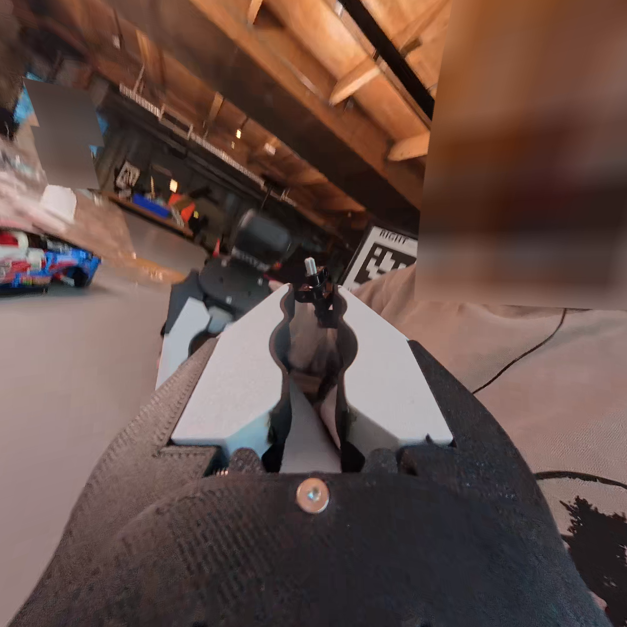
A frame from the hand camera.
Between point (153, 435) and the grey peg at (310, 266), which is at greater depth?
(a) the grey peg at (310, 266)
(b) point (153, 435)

(a) the grey peg at (310, 266)

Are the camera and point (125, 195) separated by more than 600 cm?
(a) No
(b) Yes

(a) No

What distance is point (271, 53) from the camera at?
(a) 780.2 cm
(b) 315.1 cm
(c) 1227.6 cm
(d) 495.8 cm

(b) 315.1 cm

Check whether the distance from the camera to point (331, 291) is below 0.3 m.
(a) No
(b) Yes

(b) Yes

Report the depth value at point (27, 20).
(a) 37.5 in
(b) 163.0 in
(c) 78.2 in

(b) 163.0 in

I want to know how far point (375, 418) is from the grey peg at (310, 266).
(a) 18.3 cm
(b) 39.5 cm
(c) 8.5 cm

(c) 8.5 cm

